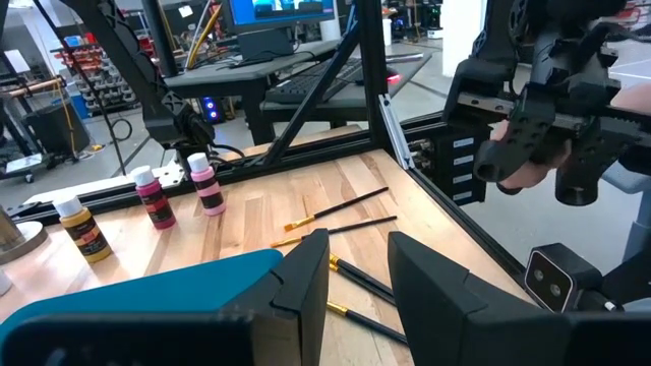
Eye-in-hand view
Q: In terms of distance from the camera, does pixel (430, 69) exceed pixel (372, 29)?
A: Yes
Q: Range to pixel (17, 41) in inches? Round it. Just the number.
A: 158
Q: closer one? pixel (257, 267) / pixel (329, 138)
A: pixel (257, 267)
Q: From the camera, how far is pixel (495, 215) in inches? Round it. Just the number.
A: 68
